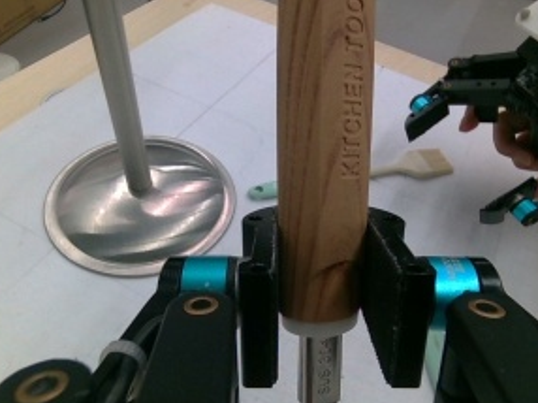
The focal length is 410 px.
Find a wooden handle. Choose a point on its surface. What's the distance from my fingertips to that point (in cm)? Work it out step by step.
Where the fingertips would meet: pixel (315, 251), depth: about 11.4 cm
Wooden handle: pixel (326, 25), depth: about 8.4 cm
Ahead = object depth - fingertip depth = 8.4 - 11.4 = -3.0 cm
Right of the fingertips: about 0.0 cm
Down from the fingertips: about -4.8 cm
Total distance = sqrt(ahead^2 + right^2 + down^2) = sqrt((-3.0)^2 + 0.0^2 + (-4.8)^2) = 5.7 cm
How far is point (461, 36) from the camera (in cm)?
198.0
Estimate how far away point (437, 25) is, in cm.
202.5
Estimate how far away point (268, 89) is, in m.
0.449
